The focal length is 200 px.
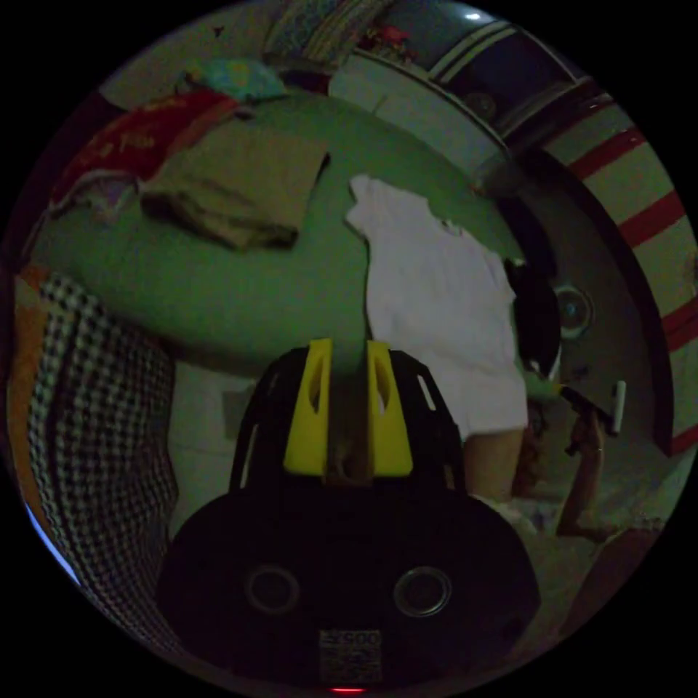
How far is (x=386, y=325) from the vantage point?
450 mm

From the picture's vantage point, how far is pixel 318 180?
49.8 centimetres

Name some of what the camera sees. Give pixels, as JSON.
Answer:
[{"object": "red cloth", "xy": [138, 138]}, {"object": "white short sleeve", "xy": [436, 305]}, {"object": "checked fabric", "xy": [102, 436]}, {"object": "folded tan cloth", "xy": [240, 189]}]

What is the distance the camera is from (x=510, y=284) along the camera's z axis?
897 millimetres

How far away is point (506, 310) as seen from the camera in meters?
0.784
